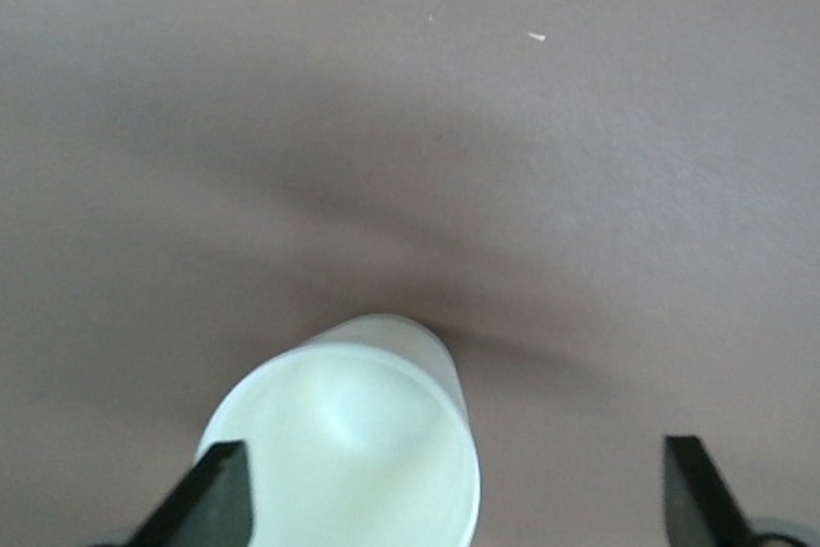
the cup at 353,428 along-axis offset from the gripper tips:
9.5 cm
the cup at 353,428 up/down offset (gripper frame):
down by 3.9 cm
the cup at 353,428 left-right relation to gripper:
left
